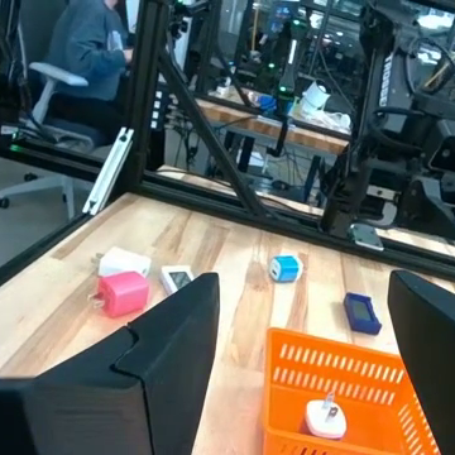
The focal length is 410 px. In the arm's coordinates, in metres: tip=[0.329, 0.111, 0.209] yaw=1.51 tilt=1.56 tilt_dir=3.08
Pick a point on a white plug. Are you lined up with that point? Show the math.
White plug: at (322, 418)
Where the gripper would land if lowered vertically: below the picture
Gap right in the picture ≈ 0.067 m
Gap up in the picture ≈ 0.146 m
Picture right, in the arm's axes = (cos(yaw), sin(yaw)) = (cos(1.51), sin(1.51)) = (0.061, 0.998)
Picture up, in the arm's axes = (-sin(yaw), cos(yaw)) = (-0.998, 0.061)
Move = gap right · picture right + gap up · picture up = 0.067 · (0.061, 0.998) + 0.146 · (-0.998, 0.061) = (-0.142, 0.076) m
New position = tip + move = (0.329, 0.111) + (-0.142, 0.076) = (0.187, 0.187) m
Distance to move = √((-0.142)² + 0.076²) = 0.161 m
Lined up (within 0.02 m)? 0.161 ≥ 0.02, so no
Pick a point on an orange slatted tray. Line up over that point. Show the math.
Orange slatted tray: at (346, 378)
Where the gripper would land if lowered vertically: below the picture
Gap right in the picture ≈ 0.099 m
Gap up in the picture ≈ 0.209 m
Picture right, in the arm's axes = (cos(yaw), sin(yaw)) = (cos(1.51), sin(1.51)) = (0.061, 0.998)
Picture up, in the arm's axes = (-sin(yaw), cos(yaw)) = (-0.998, 0.061)
Move = gap right · picture right + gap up · picture up = 0.099 · (0.061, 0.998) + 0.209 · (-0.998, 0.061) = (-0.203, 0.112) m
New position = tip + move = (0.329, 0.111) + (-0.203, 0.112) = (0.126, 0.223) m
Distance to move = √((-0.203)² + 0.112²) = 0.232 m
Lined up before moving (within 0.02 m)? 0.232 ≥ 0.02, so no
